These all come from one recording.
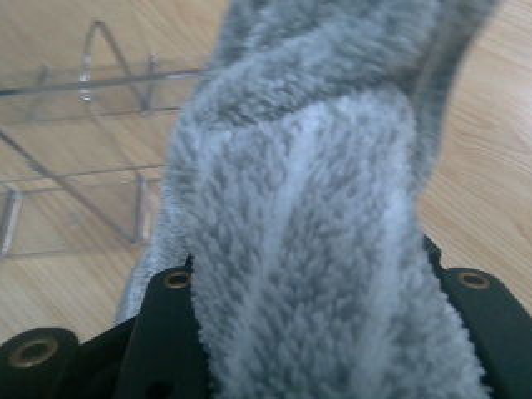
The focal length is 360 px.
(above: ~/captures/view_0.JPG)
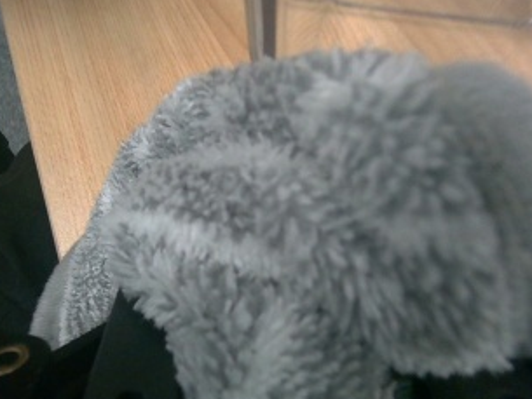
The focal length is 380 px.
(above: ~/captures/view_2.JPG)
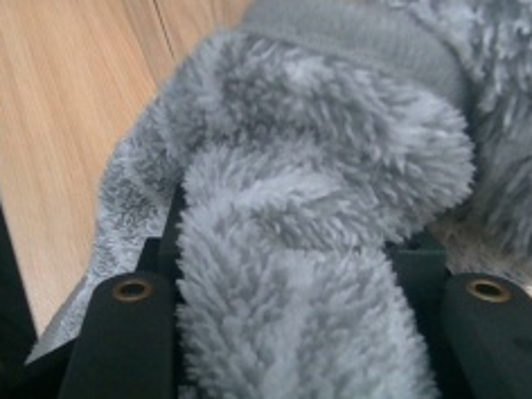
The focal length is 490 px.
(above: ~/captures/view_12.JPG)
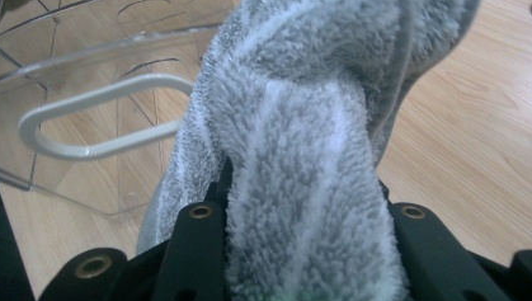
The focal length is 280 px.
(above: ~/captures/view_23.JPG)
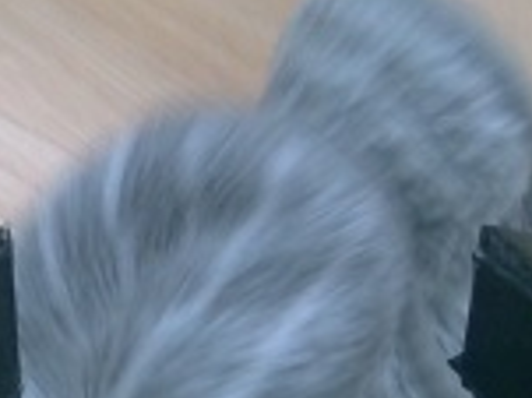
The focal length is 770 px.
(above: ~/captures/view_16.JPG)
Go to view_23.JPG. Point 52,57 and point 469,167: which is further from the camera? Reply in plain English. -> Point 52,57 is the farther one.
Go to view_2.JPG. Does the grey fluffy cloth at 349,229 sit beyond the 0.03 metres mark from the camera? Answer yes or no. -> yes
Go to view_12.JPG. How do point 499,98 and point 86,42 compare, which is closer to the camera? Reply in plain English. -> Point 499,98 is closer to the camera.
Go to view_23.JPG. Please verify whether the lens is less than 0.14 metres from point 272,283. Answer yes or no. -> yes
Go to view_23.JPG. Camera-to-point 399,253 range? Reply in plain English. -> About 0.064 metres from the camera.
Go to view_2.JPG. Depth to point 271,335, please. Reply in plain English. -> 0.061 metres from the camera.
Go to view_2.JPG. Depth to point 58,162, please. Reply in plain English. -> Looks like 0.140 metres.
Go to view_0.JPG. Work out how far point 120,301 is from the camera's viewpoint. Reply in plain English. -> Depth: 0.189 metres.
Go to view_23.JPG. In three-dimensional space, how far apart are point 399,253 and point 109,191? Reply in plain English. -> That's roughly 0.246 metres.
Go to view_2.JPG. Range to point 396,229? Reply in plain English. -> 0.064 metres, roughly.
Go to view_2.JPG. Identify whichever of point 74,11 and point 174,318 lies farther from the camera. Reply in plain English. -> The farther one is point 74,11.
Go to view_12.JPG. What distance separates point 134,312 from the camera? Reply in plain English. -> The camera is 0.068 metres from point 134,312.
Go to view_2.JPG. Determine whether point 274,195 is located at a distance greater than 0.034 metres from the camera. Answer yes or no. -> yes
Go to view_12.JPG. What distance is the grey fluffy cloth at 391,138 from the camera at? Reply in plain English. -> Maybe 0.074 metres.
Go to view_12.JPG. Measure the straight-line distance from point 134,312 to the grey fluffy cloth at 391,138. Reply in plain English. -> Roughly 0.045 metres.
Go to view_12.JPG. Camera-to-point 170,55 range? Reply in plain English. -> 0.221 metres.
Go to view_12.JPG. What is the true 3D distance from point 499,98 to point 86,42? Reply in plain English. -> My estimate is 0.201 metres.
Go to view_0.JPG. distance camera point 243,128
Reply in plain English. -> Point 243,128 sits about 0.073 metres away.
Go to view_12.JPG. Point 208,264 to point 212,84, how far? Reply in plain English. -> Close to 0.032 metres.
